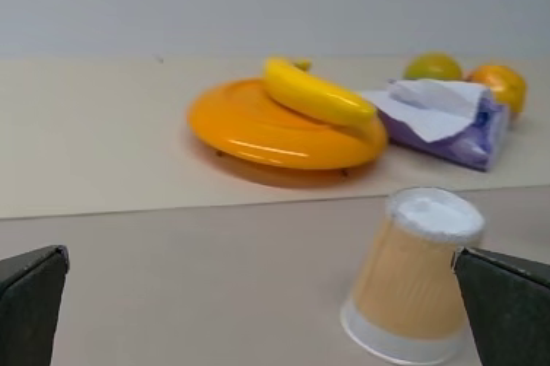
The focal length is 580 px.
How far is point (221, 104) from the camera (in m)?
0.526
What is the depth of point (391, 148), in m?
0.579
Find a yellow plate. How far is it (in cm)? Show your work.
Position in the image: (234, 118)
Edge pixels: (195, 101), (375, 157)
Span in the image = sqrt((375 - 195)^2 + (157 - 101)^2) = 189 px
True span: about 17.2 cm
Distance from the camera = focal length * true span / span in the image = 580 * 17.2 / 189 = 52.8 cm
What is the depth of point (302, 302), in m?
0.368
